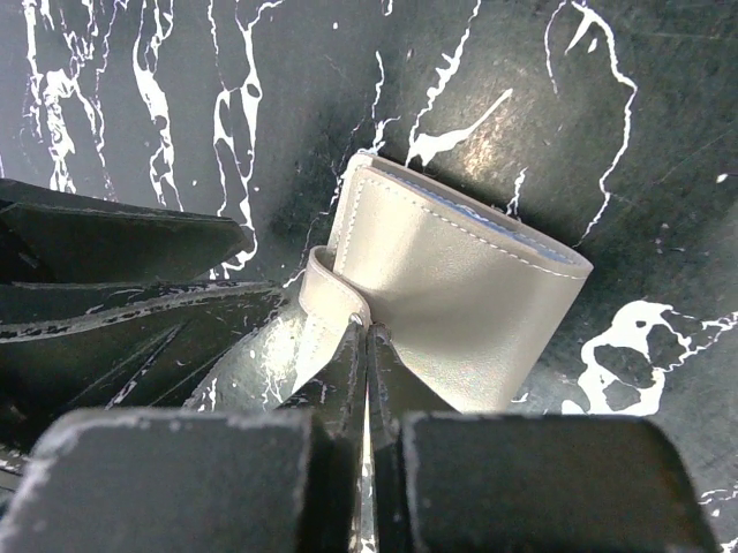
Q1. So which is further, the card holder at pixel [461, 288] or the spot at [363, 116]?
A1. the spot at [363, 116]

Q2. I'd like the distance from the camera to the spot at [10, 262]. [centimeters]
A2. That's 13.9 centimeters.

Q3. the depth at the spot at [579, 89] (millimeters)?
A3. Depth: 115 millimeters.

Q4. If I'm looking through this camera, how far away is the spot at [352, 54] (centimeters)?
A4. The camera is 14.5 centimeters from the spot at [352, 54].

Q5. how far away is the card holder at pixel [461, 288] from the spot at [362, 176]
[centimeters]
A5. They're about 4.5 centimeters apart.

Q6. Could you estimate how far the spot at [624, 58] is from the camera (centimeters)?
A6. 10.8 centimeters from the camera.

